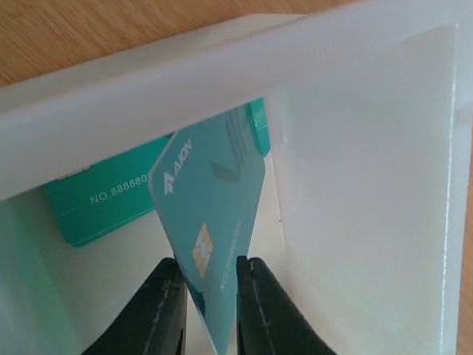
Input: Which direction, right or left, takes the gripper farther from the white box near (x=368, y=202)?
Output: left
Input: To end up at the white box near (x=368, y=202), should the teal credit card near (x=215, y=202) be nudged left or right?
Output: right
